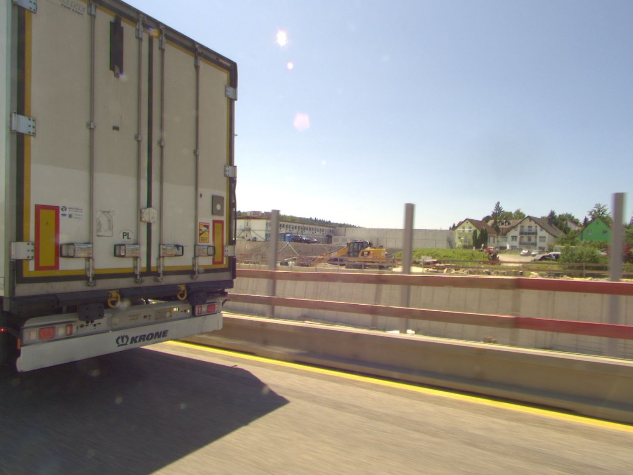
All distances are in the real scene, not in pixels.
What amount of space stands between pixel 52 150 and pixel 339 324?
33707mm

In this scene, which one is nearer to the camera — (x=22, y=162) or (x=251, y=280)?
(x=22, y=162)

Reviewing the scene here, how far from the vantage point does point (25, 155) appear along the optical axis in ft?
10.9

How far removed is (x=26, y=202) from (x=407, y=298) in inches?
388

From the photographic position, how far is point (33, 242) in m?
3.19

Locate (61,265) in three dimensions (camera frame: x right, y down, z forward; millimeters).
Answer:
(-2088, 222, 3362)

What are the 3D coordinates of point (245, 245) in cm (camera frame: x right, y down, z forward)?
(-92, 11, 532)

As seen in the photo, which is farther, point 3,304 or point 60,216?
point 3,304

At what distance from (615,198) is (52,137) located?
10.6 metres

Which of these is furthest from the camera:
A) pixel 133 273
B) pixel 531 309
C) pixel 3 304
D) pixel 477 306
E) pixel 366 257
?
pixel 366 257

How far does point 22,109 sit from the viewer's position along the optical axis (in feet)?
11.0

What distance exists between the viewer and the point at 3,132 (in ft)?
11.6

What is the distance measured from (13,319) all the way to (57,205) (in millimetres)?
7468

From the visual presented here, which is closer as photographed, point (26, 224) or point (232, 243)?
point (26, 224)

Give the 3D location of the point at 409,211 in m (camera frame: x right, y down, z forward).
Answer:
(2.70, -0.71, 11.66)

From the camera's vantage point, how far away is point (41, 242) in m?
3.24

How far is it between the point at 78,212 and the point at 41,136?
632 mm

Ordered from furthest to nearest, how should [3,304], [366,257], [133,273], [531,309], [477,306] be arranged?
[366,257] → [477,306] → [531,309] → [3,304] → [133,273]

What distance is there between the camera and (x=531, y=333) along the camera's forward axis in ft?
92.0

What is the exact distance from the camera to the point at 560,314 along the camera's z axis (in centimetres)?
2741

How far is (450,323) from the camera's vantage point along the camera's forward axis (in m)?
31.2

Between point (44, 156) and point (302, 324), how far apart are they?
34.8 m

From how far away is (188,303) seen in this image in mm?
4985
